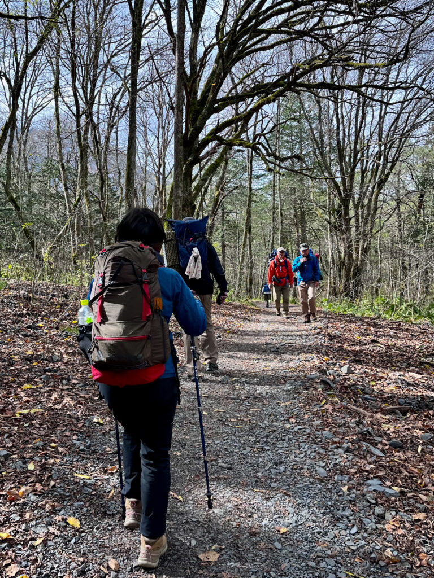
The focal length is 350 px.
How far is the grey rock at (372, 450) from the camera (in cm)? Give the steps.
Endpoints: (360, 442), (384, 456)
Real size ≈ 27.7 cm
Size in pixels = √((384 - 360)² + (456 - 442)²) = 28 px
Depth = focal length × real size / size in pixels = 350 × 27.7 / 28 = 346.2 cm
